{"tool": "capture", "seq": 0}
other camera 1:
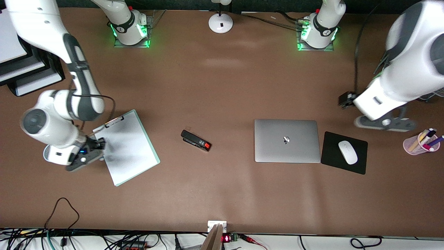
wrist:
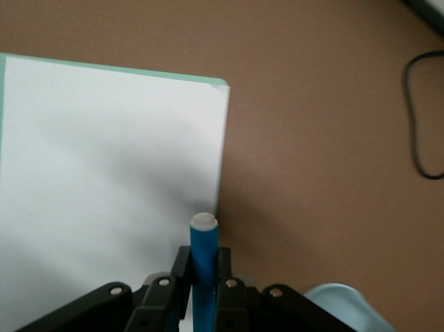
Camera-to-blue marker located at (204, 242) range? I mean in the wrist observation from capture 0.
I'd estimate 0.142 m.
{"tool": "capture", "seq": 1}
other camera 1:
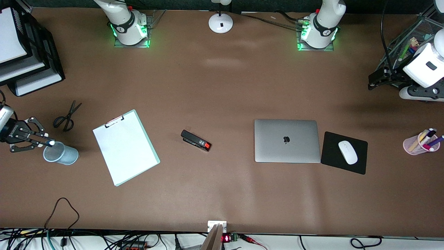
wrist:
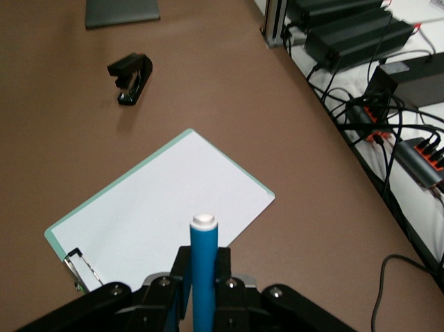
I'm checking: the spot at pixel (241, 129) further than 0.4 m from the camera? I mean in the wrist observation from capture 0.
No.
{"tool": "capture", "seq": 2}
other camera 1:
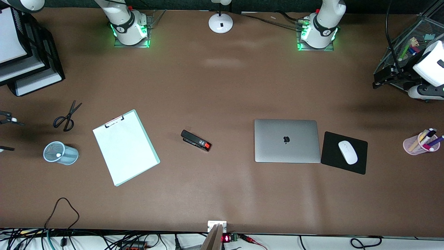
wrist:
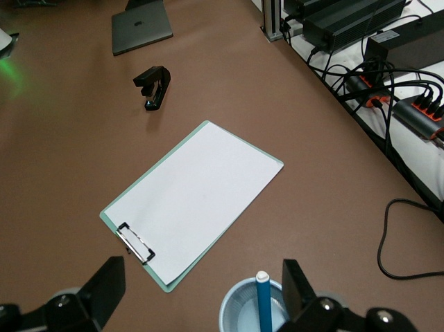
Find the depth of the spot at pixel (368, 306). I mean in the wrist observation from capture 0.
Depth: 0.288 m.
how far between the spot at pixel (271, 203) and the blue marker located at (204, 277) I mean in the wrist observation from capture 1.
Looks like 0.315 m.
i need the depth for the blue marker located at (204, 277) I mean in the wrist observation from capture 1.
0.146 m, roughly.
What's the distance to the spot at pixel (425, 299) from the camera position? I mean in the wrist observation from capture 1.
Its depth is about 0.365 m.
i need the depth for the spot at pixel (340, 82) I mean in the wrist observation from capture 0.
About 0.273 m from the camera.
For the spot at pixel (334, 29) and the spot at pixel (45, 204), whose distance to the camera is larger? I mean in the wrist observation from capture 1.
Probably the spot at pixel (334, 29).
